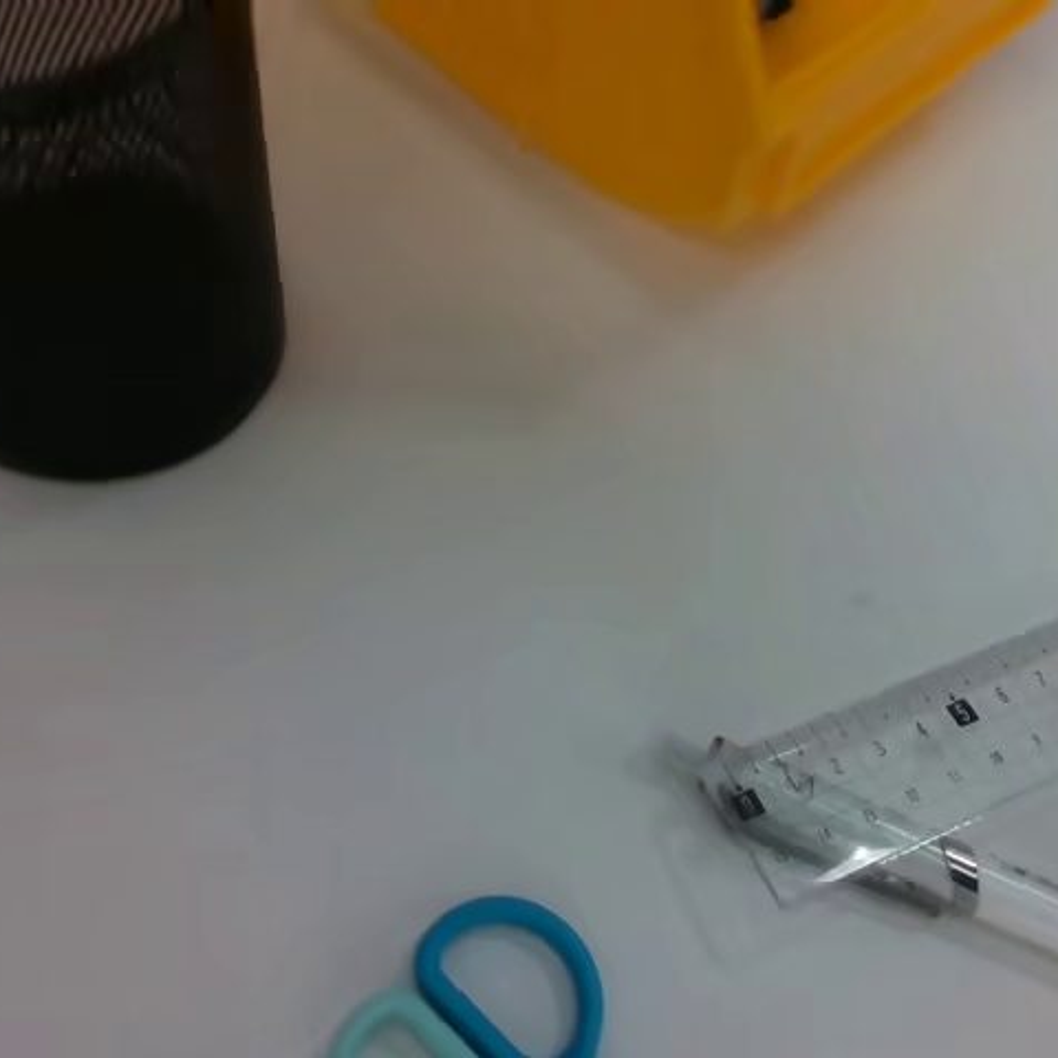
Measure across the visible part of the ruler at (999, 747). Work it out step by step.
Physical span ≈ 2.9 cm
Opposite edges: (967, 660), (1017, 796)
Apparent span = √((1017 − 967)² + (796 − 660)²) = 145 px
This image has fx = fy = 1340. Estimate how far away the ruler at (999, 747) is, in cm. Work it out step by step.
Depth = focal length × physical span ÷ apparent span = 1340 × 2.9 ÷ 145 = 26.8 cm
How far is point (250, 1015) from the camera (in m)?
0.234
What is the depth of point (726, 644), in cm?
27.7
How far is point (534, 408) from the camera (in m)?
0.303
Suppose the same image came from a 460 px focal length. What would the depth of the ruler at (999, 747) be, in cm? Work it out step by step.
Depth = focal length × physical span ÷ apparent span = 460 × 2.9 ÷ 145 = 9.2 cm
